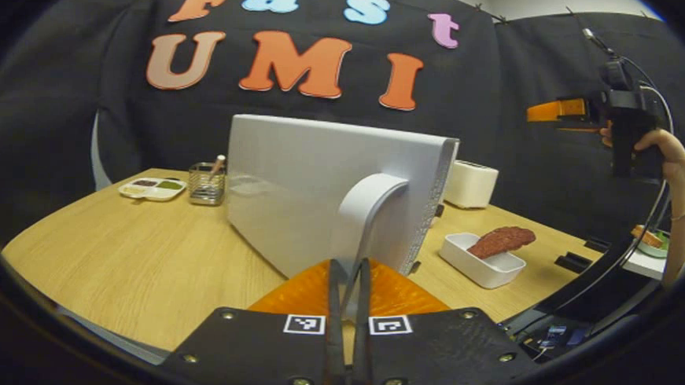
how much deeper in the frame is the toaster at (470, 184) than the microwave door at (324, 187)
Use a full sentence.
Behind the microwave door at (324, 187), at a greater camera distance, sits the toaster at (470, 184), by 443mm.
Depth check: is point (198, 230) in front of the small sauce dish at (152, 188) from the camera's point of view? Write 1 for yes and 0 for no.
1
From where this photo was taken, how far away is the white tray at (480, 262)? Use a full sentence.
The depth at the white tray at (480, 262) is 316mm.
What is the depth value of the white door handle at (365, 210)? Use a full sentence.
The range from the camera to the white door handle at (365, 210) is 131mm.
From where the camera stands, is point (487, 152) or point (227, 257) closer? Use a full sentence.
In this photo, of point (487, 152) and point (227, 257), the one closer to the camera is point (227, 257).
Tell me the distance from the viewpoint to point (190, 248). Use a full sentence.
Point (190, 248) lies at roughly 352mm from the camera.
